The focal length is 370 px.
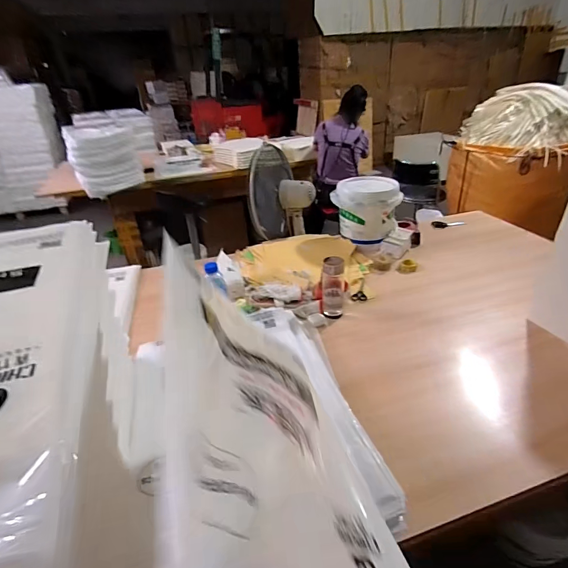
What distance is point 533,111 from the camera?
211.1 centimetres

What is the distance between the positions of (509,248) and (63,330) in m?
1.516

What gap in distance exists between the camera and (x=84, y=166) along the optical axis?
229.8cm

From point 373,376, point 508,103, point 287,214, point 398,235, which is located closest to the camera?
point 373,376

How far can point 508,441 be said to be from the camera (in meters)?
0.809

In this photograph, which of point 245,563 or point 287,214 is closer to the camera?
point 245,563

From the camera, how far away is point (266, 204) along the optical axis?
162.7cm

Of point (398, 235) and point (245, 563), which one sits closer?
point (245, 563)

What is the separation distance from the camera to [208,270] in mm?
1050

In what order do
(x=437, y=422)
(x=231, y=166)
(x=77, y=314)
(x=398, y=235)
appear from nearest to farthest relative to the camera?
1. (x=77, y=314)
2. (x=437, y=422)
3. (x=398, y=235)
4. (x=231, y=166)

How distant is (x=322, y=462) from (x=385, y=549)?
12.1 cm

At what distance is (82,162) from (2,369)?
2298 mm

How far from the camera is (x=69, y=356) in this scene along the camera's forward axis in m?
0.385

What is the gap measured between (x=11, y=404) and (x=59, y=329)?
96 mm

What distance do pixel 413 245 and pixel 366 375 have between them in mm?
726

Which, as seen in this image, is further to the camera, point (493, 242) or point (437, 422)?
point (493, 242)

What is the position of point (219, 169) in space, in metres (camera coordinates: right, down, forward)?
(-0.470, -0.850, 2.744)

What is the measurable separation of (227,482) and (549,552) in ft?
4.518

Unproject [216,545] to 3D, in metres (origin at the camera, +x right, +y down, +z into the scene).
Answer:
(-0.040, 0.157, 0.224)

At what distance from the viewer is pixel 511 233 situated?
150.7 centimetres

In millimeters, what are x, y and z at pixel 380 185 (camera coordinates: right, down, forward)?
(377, -382, 1411)

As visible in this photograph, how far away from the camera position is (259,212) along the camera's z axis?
5.322 feet

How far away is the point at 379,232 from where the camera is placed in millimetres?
1441
